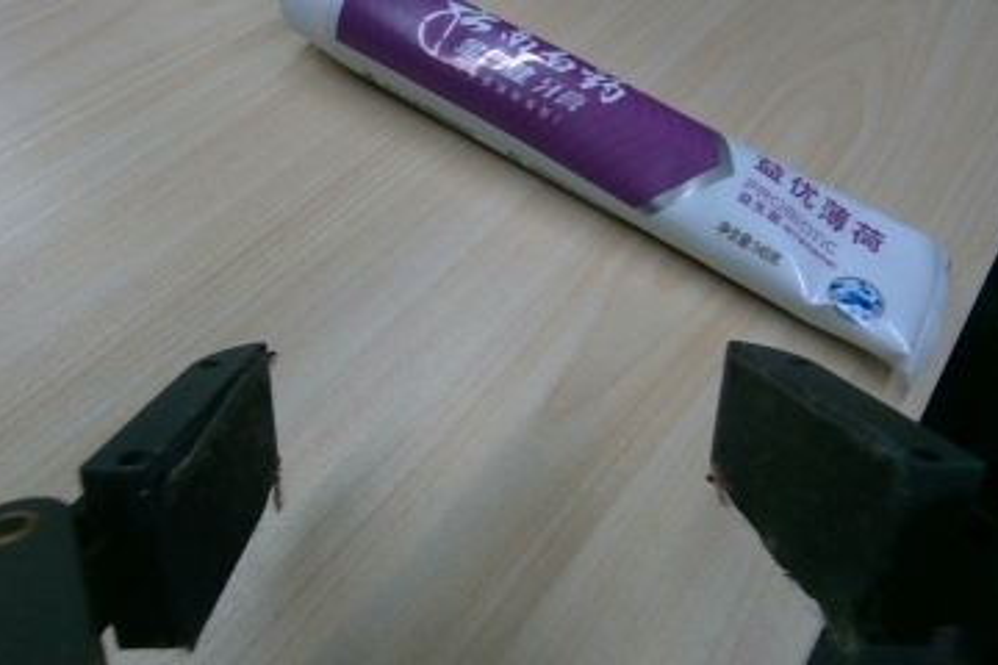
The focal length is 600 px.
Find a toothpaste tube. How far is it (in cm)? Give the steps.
Location: (802, 242)
Opposite edges: (594, 201), (650, 100)
Span in the image = √((650 - 594)² + (201 - 100)²) = 115 px
Real span ≈ 3.0 cm
Distance from the camera = focal length × real span / span in the image = 600 × 3.0 / 115 = 15.7 cm
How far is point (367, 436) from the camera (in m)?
0.131
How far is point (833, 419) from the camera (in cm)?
7.1
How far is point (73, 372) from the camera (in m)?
0.133
